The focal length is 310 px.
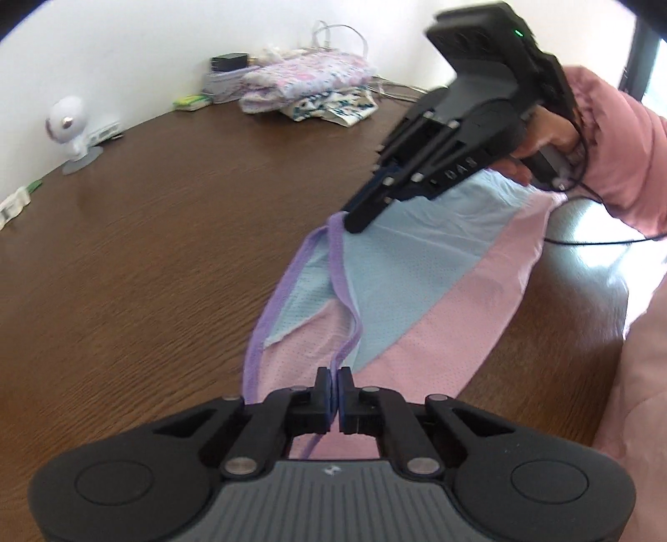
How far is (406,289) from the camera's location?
0.231 metres

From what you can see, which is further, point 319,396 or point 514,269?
point 514,269

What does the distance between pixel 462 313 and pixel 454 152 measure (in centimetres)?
11.9

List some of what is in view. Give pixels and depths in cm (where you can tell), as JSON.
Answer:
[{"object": "brown wooden table", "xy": [167, 250], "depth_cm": 24.6}, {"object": "pink sleeve", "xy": [616, 138]}]

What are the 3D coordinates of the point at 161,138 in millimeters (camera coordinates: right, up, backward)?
(-274, 262, -392)

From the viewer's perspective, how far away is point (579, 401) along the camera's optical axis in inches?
7.26

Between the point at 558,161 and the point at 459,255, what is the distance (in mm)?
128

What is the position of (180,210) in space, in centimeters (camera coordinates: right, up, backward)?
(-15.6, 9.3, -28.1)

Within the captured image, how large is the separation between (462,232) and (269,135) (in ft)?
0.971

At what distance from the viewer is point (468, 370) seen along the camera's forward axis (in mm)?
198

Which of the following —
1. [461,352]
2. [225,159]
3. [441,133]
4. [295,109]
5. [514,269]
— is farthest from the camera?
[295,109]

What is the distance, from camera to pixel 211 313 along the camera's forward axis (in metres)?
0.212

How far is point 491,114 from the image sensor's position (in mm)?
150

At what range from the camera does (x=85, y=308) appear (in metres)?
0.204

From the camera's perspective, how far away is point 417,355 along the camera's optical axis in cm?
20.1

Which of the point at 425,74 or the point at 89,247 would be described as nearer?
the point at 89,247

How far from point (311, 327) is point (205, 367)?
0.076 meters

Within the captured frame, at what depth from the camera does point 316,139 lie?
1.260 ft
